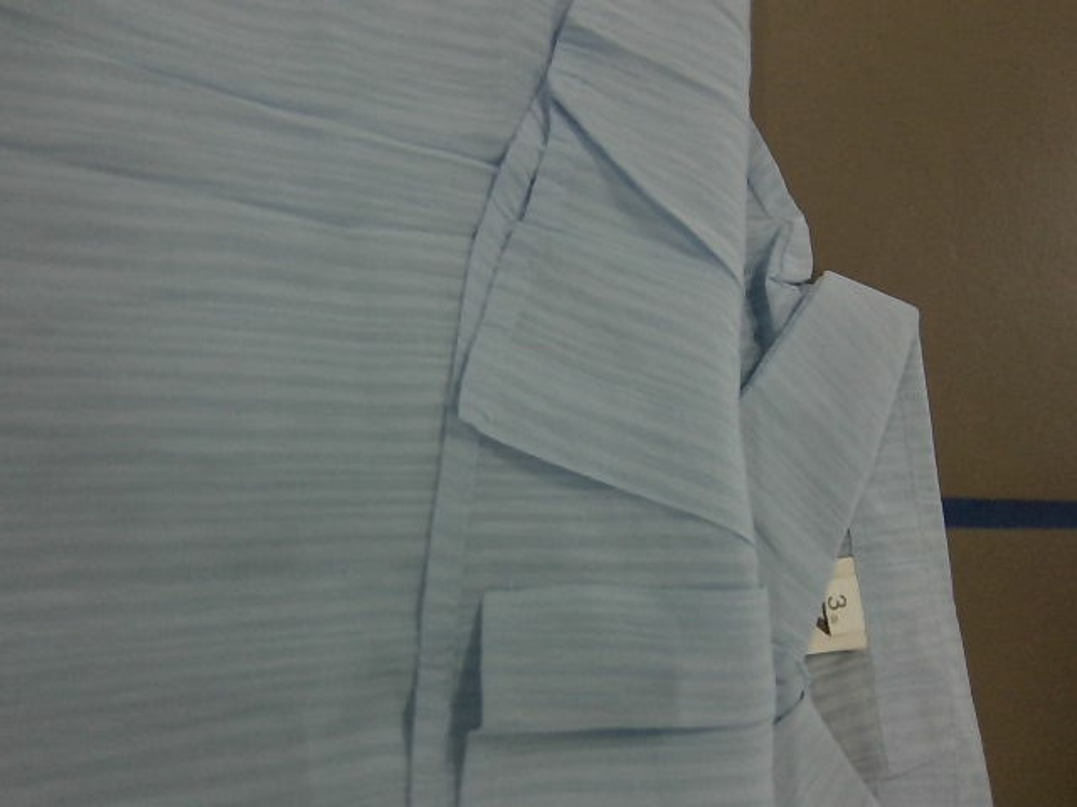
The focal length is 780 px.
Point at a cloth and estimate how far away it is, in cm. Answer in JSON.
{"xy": [450, 444], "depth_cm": 18.4}
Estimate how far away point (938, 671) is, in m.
0.227
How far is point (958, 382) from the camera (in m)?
0.262
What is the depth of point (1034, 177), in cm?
30.0
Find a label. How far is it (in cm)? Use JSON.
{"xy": [838, 626], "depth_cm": 22.0}
